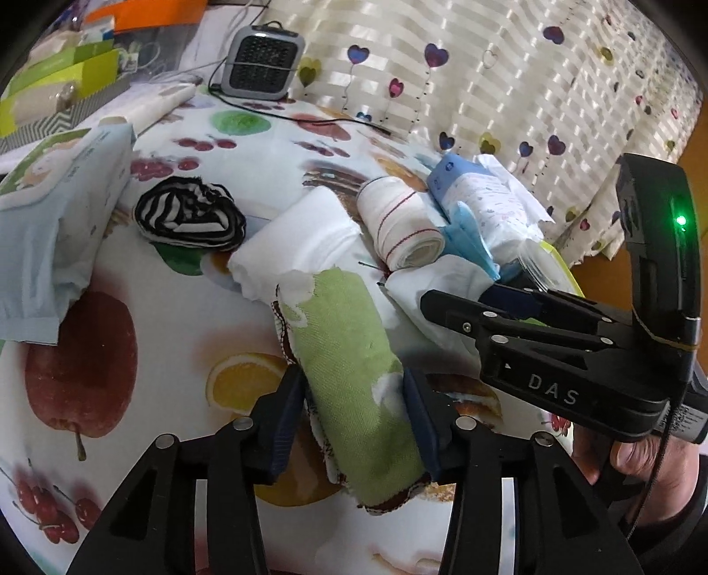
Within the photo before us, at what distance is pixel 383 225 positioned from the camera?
185 mm

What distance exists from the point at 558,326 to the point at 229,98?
50.1 cm

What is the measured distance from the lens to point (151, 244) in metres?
0.132

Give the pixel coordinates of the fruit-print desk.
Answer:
[177, 336]

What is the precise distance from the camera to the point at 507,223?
223 mm

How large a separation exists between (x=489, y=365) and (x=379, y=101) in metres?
0.614

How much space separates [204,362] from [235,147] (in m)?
0.218

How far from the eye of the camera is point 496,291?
0.167 m

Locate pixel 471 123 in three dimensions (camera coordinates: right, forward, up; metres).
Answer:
(0.300, 0.540, 0.452)

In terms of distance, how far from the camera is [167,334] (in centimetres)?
11.1

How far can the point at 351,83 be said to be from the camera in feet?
1.462

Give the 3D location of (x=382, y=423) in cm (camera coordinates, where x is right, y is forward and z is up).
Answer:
(1.1, 9.3, -4.5)

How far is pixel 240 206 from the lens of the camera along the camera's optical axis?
0.179m

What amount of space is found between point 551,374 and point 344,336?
0.262ft

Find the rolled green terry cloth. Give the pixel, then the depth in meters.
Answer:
[350, 376], 0.100 meters

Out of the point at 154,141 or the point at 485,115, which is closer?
the point at 154,141

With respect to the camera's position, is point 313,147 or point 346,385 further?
point 313,147

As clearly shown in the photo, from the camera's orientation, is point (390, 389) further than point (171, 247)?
No

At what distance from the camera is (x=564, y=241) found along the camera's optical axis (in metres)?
0.821
